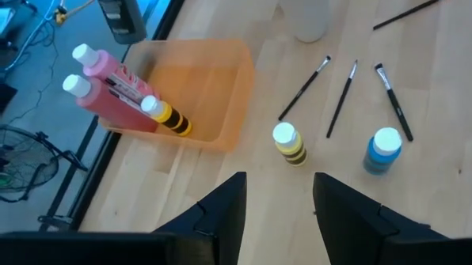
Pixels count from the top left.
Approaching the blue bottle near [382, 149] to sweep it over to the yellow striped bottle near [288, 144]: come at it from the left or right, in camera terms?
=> right
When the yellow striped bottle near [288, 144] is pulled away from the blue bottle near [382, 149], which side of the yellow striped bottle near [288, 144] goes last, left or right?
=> right
